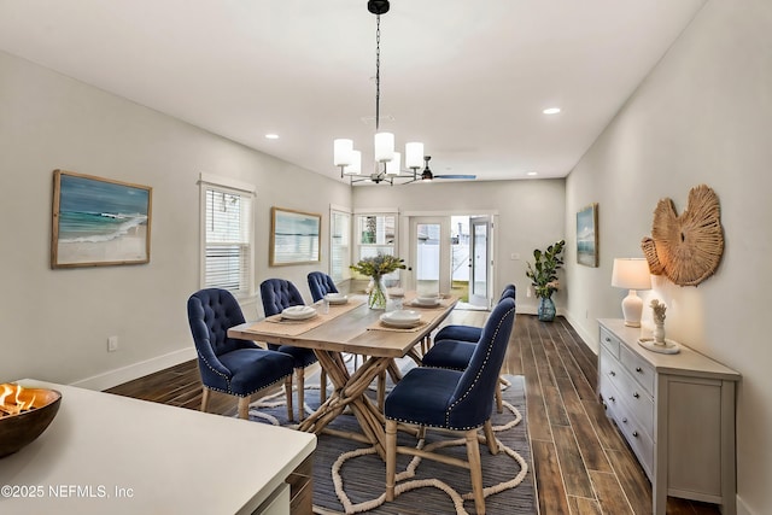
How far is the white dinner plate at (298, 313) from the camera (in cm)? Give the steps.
Edges: (281, 312), (316, 312)
Physical size ≈ 23.3 cm
Size in the image = 316 - 281 = 35 px
Focal length ≈ 400 px
Distance from the camera = focal length · physical size / size in the image = 400 · 23.3 / 35 = 266.3 cm
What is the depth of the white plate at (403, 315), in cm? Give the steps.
Edges: (380, 316), (421, 316)
Physical size ≈ 25.6 cm
Size in the image = 421 - 380 = 41 px
Distance from the camera = focal length · physical size / size in the image = 400 · 25.6 / 41 = 249.8 cm
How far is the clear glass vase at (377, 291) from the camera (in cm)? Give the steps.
Edges: (377, 277), (377, 310)
Physical size ≈ 25.5 cm
Size in the image = 310 - 277 = 33 px
Distance from the camera = focal length · physical size / size in the image = 400 · 25.5 / 33 = 309.1 cm
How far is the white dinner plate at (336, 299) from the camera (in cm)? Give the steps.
Edges: (324, 298), (348, 298)
Physical size ≈ 20.0 cm
Size in the image = 348 - 324 = 24 px
Distance from the camera = focal length · physical size / size in the image = 400 · 20.0 / 24 = 333.3 cm
